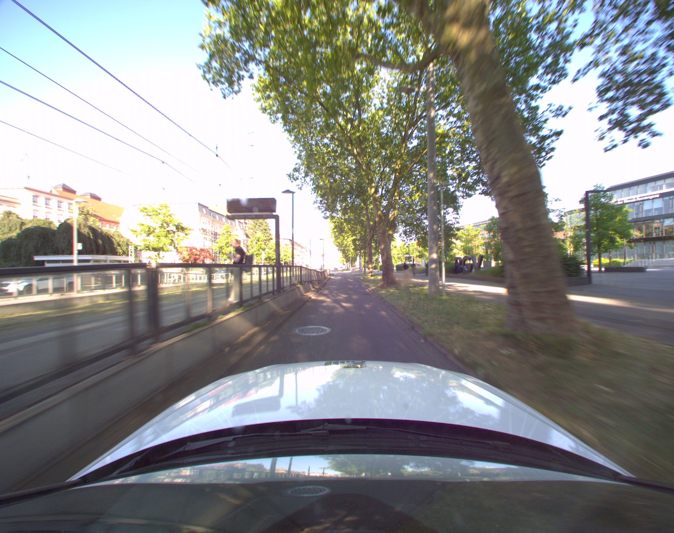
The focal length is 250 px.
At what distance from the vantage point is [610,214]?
21.7m

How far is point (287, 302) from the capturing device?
9.24 meters

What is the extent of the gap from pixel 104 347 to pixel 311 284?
13644mm

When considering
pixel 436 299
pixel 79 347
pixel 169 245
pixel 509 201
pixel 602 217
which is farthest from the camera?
pixel 169 245

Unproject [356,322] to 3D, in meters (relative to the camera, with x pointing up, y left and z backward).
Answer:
(-1.59, -0.40, -7.04)

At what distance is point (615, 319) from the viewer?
5.34 metres

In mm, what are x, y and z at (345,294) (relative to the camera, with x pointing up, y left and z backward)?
(-1681, -203, -14503)

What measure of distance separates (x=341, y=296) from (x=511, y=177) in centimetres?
1050

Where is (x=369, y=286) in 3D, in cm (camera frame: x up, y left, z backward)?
(-154, -201, -1796)

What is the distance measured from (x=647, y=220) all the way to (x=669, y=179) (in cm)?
1115

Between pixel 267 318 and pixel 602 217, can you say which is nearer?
pixel 267 318

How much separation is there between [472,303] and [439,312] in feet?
6.19

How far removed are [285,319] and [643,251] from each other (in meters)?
70.1

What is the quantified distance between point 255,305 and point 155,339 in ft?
9.41

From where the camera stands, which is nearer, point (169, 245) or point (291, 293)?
point (291, 293)

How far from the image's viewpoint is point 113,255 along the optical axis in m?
38.4

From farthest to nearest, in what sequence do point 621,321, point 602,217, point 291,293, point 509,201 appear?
1. point 602,217
2. point 291,293
3. point 621,321
4. point 509,201

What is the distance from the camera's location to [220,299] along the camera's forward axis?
14.9 feet

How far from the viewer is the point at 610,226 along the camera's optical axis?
21227 millimetres

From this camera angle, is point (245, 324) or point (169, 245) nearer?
point (245, 324)

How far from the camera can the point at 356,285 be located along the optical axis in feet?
69.1

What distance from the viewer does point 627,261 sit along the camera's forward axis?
42.5 metres

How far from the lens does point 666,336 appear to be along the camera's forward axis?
4.09 meters
